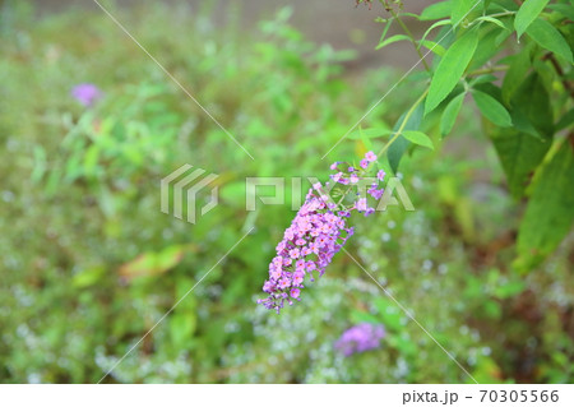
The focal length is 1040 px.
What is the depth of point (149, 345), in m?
1.388
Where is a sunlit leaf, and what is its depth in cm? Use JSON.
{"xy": [450, 69], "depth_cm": 74.3}
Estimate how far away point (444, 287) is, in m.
1.288
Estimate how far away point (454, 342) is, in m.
1.186
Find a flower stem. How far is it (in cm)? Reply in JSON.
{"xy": [403, 123], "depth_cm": 83.0}
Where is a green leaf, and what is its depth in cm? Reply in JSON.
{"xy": [524, 142], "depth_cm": 93.5}
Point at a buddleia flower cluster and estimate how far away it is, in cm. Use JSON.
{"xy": [318, 231], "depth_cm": 74.4}
